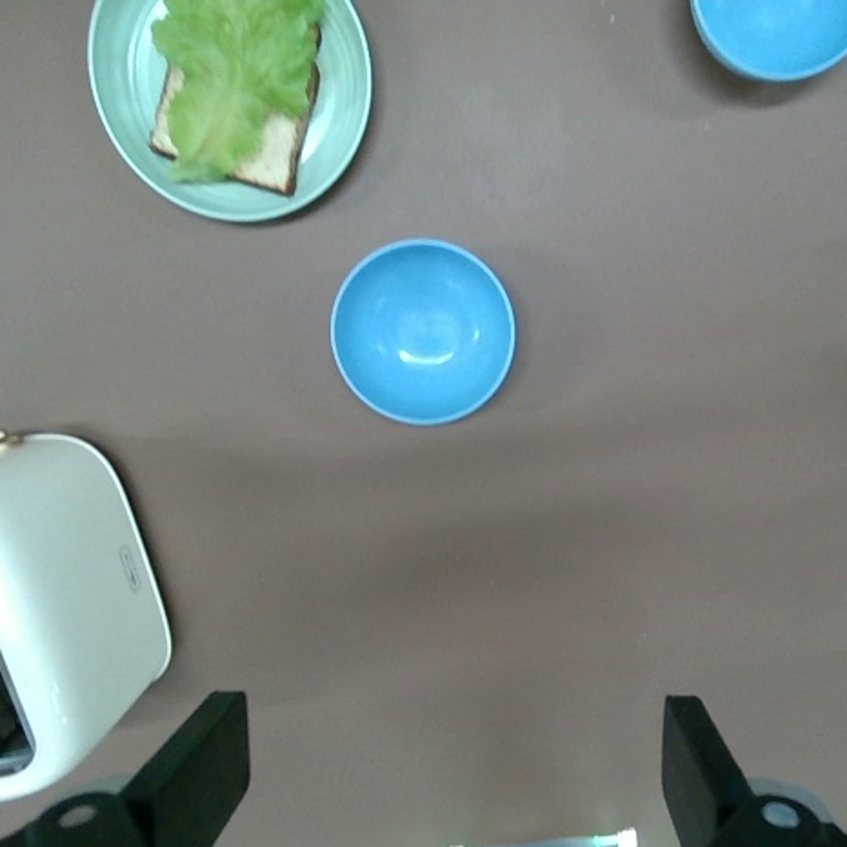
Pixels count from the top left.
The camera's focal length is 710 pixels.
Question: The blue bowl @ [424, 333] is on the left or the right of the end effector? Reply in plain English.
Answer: Left.

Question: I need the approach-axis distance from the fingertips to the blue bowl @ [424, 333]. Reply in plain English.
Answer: Something like 40.8 centimetres.

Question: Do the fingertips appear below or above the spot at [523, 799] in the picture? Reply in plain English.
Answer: The fingertips appear above the spot at [523, 799] in the picture.

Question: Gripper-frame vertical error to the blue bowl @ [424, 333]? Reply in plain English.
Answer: Target offset 11.5 centimetres up.

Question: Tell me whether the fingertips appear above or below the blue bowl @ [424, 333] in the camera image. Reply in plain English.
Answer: In the camera image, the fingertips are below the blue bowl @ [424, 333].

